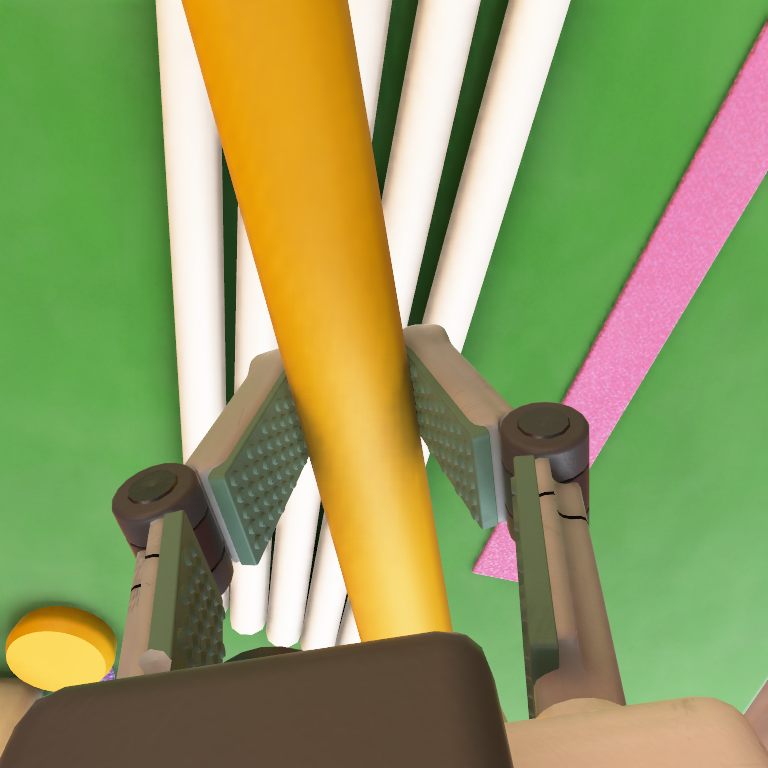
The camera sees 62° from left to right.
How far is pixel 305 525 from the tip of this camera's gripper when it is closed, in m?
0.261

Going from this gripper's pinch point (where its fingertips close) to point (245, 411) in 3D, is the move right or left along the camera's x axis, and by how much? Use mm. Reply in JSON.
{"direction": "left", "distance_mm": 23}

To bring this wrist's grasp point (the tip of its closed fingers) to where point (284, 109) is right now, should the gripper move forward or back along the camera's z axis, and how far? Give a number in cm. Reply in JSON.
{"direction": "back", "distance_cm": 5.1}

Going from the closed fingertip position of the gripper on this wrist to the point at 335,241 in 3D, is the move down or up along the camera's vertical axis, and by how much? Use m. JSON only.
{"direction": "up", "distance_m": 0.030}

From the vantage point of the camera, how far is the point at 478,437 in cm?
11.8

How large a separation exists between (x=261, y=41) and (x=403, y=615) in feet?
0.449

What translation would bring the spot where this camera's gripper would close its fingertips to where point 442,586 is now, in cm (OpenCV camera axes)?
(2.3, 5.4, 2.3)

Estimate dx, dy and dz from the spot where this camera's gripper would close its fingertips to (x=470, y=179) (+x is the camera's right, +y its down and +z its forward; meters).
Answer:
(0.048, -0.100, 0.144)

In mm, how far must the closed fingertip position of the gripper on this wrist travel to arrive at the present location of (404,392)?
18

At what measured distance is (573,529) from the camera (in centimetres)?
10.2

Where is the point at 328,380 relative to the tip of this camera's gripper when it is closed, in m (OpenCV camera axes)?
(-0.005, -0.004, -0.025)

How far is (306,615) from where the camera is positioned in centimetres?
45.6

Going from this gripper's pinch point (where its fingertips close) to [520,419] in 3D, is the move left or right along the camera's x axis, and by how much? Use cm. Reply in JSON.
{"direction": "right", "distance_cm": 3.2}

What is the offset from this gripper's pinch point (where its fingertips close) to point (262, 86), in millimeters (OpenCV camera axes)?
(-13, -52, -53)

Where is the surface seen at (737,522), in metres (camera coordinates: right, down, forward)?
(0.250, 0.098, 0.453)

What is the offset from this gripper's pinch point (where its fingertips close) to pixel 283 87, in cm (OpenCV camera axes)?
(-1.0, -5.2, -5.3)

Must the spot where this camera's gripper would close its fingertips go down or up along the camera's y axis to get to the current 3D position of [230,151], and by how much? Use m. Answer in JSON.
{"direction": "up", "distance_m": 0.045}

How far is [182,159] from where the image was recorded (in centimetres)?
28.7

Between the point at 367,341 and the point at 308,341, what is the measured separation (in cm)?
1.2

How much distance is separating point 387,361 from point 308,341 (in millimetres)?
18
